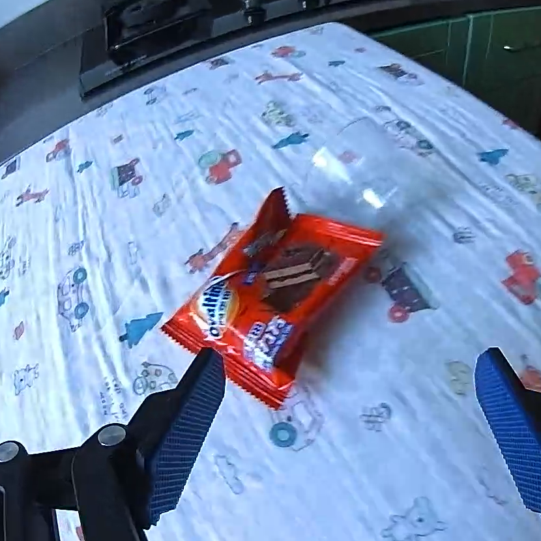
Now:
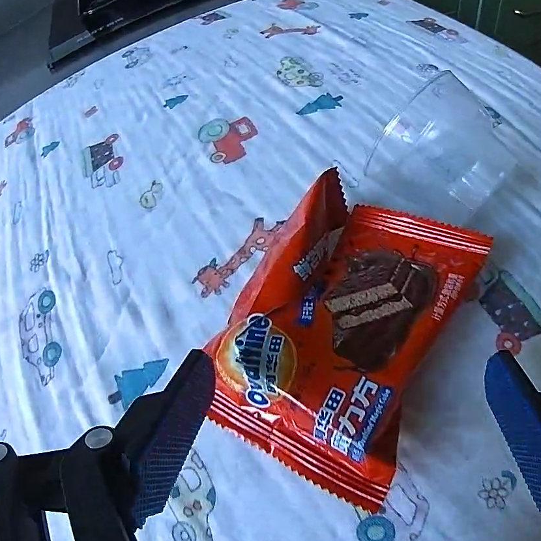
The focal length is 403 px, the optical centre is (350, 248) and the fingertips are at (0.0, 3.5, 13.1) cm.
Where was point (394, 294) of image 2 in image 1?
[309, 270]
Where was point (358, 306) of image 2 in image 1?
[284, 276]
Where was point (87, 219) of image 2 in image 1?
[113, 220]
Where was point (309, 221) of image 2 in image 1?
[258, 222]
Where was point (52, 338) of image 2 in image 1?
[82, 300]
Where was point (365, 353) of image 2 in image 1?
[281, 303]
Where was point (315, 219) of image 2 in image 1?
[263, 220]
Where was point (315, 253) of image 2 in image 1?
[259, 242]
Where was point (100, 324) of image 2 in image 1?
[118, 291]
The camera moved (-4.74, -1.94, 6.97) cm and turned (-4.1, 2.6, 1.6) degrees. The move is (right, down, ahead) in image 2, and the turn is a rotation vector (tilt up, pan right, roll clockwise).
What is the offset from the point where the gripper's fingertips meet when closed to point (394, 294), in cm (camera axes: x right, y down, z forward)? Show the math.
Same point in image 1: (309, 270)
Lens distortion: small
With the camera's turn undone = (309, 270) rotated by (4.1, -2.6, -1.6) degrees = (291, 243)
Parallax in x = 291 - 394 = -103 px
Pixels from centre = 291 - 350 = -59 px
Depth = (focal length · move right - pixels from centre · move ahead) / parallax = (403 · (-4.74) - (-59) · 6.97) / (-103) = (-1910.22 - (-411.23)) / (-103) = -1498.99 / (-103) = 14.6 cm
Right of the camera = (x - centre x) · depth / focal length = (394 - 350) · 14.6 / 403 = 1.6 cm
Down from the camera = (y - centre y) · depth / focal length = (294 - 248) · 14.6 / 403 = 1.7 cm
From the fingertips = (right, down, depth) - fingertips = (1.6, 1.7, 14.6) - (0.0, 3.5, 13.1) = (1.6, -1.8, 1.5) cm
Between the fingers? no
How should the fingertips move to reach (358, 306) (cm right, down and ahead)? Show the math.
Same point in image 1: (284, 276)
Lens distortion: small
With the camera's turn undone = (284, 276) rotated by (4.1, -2.6, -1.6) degrees = (266, 249)
Parallax in x = 266 - 358 = -92 px
Pixels from centre = 266 - 350 = -84 px
Depth = (focal length · move right - pixels from centre · move ahead) / parallax = (403 · (-4.74) - (-84) · 6.97) / (-92) = (-1910.22 - (-585.48)) / (-92) = -1324.74 / (-92) = 14.4 cm
Right of the camera = (x - centre x) · depth / focal length = (358 - 350) · 14.4 / 403 = 0.3 cm
Down from the camera = (y - centre y) · depth / focal length = (306 - 248) · 14.4 / 403 = 2.1 cm
From the fingertips = (right, down, depth) - fingertips = (0.3, 2.1, 14.4) - (0.0, 3.5, 13.1) = (0.3, -1.4, 1.3) cm
Between the fingers? no
